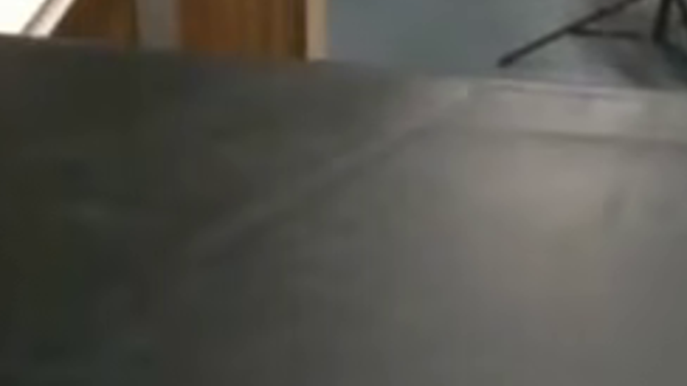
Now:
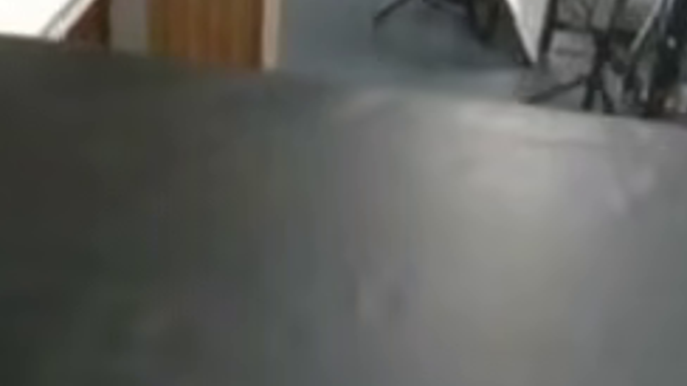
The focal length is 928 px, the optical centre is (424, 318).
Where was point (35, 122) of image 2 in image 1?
[10, 170]
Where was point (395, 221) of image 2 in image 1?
[496, 299]
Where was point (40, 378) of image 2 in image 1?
out of view
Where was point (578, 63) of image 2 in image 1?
out of view
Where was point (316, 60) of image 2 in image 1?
out of view
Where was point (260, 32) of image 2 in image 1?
out of view
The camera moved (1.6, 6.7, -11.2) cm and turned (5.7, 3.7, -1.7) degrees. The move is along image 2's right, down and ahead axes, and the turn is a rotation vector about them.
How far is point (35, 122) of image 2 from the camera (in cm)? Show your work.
Same point in image 1: (10, 170)
Lens distortion: small
With the camera's turn undone = (10, 170) rotated by (-5.7, -3.7, 1.7) degrees = (-55, 247)
Disparity in y = 247 − 122 = 125 px
Pixels from centre = 247 − 318 = -71 px
Depth = (focal length × move down − pixels from centre × move ahead) ÷ disparity = (928 × 6.7 − (-71) × (-11.2)) ÷ 125 = (6217.6 − 795.2) ÷ 125 = 5422.4 ÷ 125 = 43.4 cm
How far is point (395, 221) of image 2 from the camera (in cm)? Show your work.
Same point in image 1: (496, 299)
Lens distortion: small
With the camera's turn undone = (496, 299) rotated by (-5.7, -3.7, 1.7) degrees = (435, 393)
Disparity in y = 393 − 221 = 172 px
Pixels from centre = 393 − 318 = 75 px
Depth = (focal length × move down − pixels from centre × move ahead) ÷ disparity = (928 × 6.7 − 75 × (-11.2)) ÷ 172 = (6217.6 − (-840)) ÷ 172 = 7057.6 ÷ 172 = 41.0 cm
